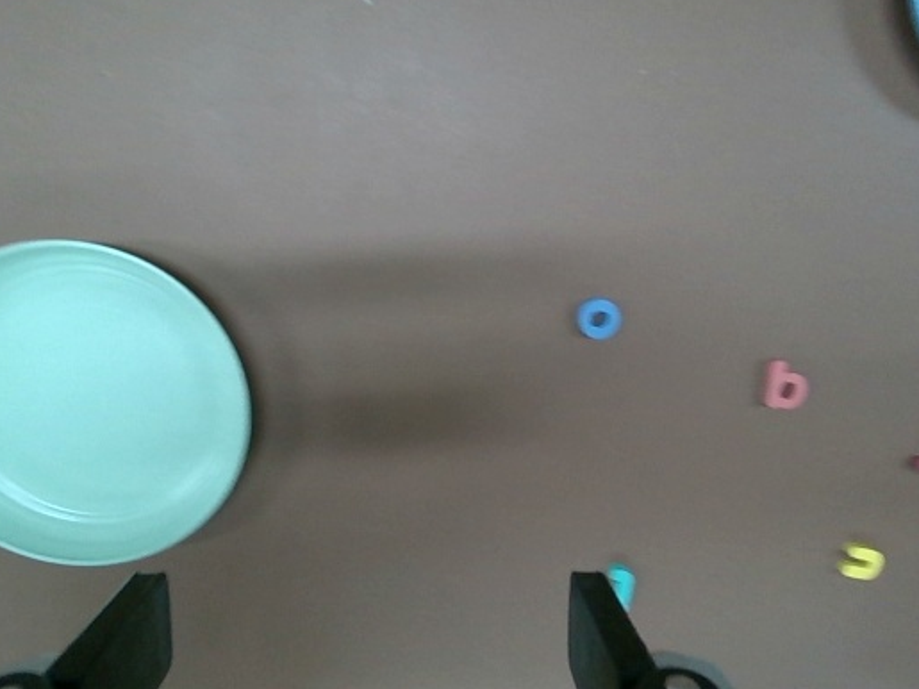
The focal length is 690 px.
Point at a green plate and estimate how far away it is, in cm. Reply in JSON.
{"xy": [70, 395], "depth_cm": 41.8}
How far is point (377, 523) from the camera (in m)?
0.455
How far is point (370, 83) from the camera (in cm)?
39.3
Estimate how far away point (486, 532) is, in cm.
46.1
